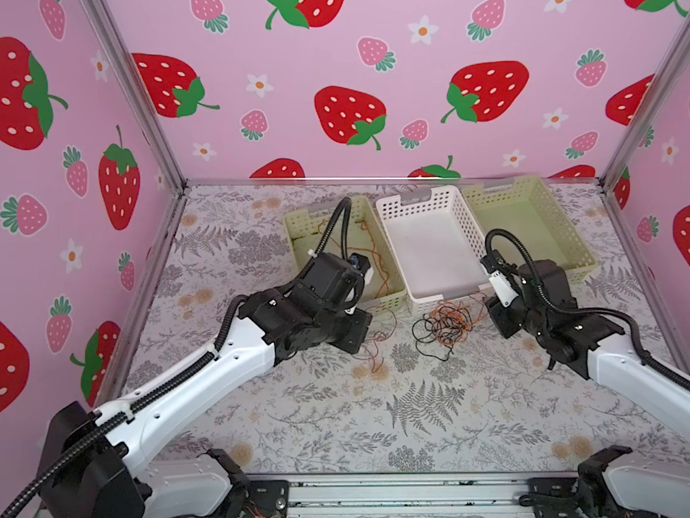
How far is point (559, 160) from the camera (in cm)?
123.0
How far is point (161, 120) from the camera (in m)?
1.112
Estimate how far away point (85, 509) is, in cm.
39.1
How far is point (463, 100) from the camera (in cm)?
108.7
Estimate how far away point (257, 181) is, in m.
1.256
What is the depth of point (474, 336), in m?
0.950
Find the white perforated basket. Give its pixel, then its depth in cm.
(439, 256), 114.0 cm
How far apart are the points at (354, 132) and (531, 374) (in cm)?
69.3
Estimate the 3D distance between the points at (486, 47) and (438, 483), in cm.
86.5
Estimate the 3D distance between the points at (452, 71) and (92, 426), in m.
0.925
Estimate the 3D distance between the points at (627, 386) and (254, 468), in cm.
61.5
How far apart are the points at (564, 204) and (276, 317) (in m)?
0.910
